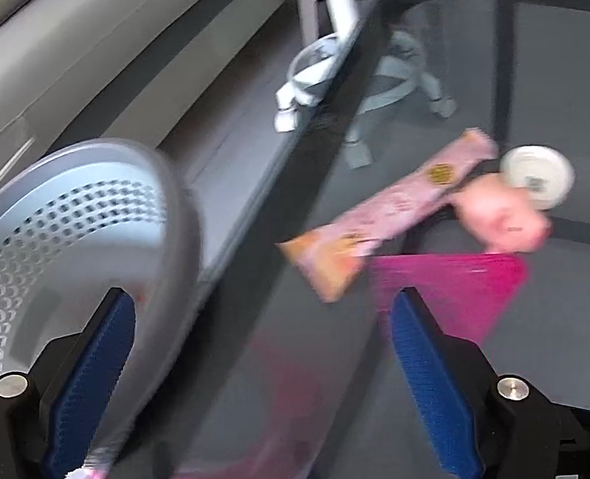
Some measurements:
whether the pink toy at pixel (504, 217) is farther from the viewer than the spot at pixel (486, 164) no
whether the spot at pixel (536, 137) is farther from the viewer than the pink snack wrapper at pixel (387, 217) yes
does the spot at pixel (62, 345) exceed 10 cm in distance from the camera no
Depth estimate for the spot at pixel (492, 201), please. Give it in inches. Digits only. 7.9
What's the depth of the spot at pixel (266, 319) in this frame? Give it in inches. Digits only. 9.3
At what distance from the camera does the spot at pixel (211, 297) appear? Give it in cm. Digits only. 25.2
